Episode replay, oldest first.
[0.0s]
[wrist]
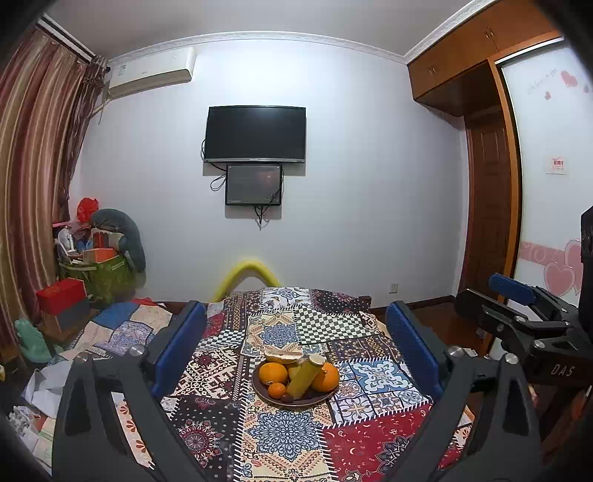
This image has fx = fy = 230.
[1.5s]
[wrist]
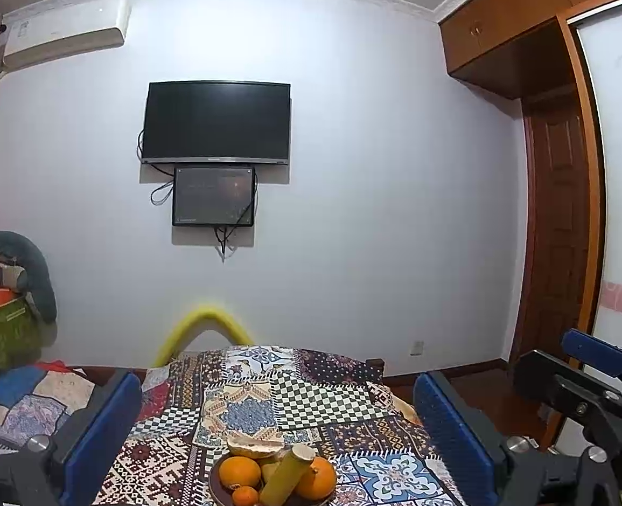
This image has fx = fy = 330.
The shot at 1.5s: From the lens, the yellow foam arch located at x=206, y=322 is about 1.6 meters away.
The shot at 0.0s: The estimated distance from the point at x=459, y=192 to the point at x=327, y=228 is 1.5 meters.
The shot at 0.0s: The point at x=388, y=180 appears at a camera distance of 1.8 meters.
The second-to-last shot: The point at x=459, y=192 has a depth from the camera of 1.9 meters.
